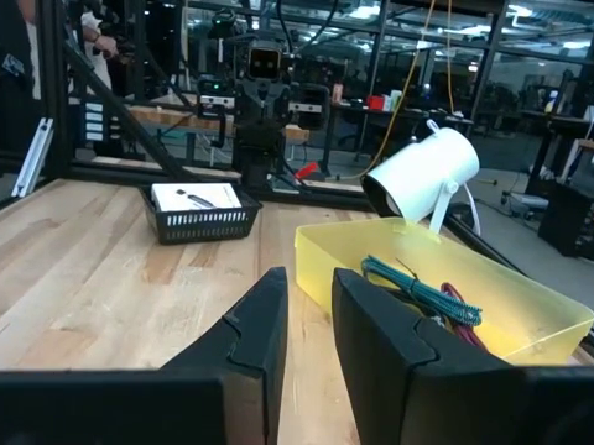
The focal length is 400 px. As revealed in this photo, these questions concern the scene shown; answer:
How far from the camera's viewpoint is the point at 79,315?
14.43 inches

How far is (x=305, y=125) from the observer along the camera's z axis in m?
0.595

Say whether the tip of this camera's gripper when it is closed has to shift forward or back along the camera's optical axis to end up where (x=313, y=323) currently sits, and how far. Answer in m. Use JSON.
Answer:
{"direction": "forward", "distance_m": 0.304}

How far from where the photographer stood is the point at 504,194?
4.223 m

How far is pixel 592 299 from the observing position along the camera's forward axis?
2504mm

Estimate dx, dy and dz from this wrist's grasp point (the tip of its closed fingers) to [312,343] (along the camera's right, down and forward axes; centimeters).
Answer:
(0.9, 9.7, 27.5)

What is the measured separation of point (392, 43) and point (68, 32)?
4155 millimetres

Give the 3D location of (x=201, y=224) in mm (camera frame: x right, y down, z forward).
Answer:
(-129, 2, 534)

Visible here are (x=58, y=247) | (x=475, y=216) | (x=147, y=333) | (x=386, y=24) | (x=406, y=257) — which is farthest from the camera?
(x=386, y=24)

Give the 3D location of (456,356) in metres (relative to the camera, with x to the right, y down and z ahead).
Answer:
(0.024, 0.020, 0.062)

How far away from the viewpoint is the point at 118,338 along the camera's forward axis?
1.141 feet

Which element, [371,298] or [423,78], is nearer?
[371,298]

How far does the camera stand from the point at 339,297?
0.307 feet

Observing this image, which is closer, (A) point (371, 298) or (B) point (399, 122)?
(A) point (371, 298)

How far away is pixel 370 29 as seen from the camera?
4192mm

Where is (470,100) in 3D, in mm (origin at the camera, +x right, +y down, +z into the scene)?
(1909, -1344, 4499)

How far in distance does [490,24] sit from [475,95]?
728 mm

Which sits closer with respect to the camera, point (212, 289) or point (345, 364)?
point (345, 364)

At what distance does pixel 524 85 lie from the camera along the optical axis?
4423 mm

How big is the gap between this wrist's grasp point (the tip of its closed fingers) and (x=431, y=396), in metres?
0.058

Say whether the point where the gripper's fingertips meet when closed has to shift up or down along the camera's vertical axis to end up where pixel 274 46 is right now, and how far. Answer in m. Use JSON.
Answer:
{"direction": "up", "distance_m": 0.273}

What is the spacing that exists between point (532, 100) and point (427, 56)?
4.123 feet

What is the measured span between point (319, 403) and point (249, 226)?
0.305m

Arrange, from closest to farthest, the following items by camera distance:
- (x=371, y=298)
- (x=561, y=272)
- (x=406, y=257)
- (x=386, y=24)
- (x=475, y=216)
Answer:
(x=371, y=298)
(x=406, y=257)
(x=475, y=216)
(x=561, y=272)
(x=386, y=24)

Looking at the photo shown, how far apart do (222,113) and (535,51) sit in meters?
4.862

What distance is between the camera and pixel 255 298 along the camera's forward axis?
85mm

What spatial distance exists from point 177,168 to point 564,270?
3.023m
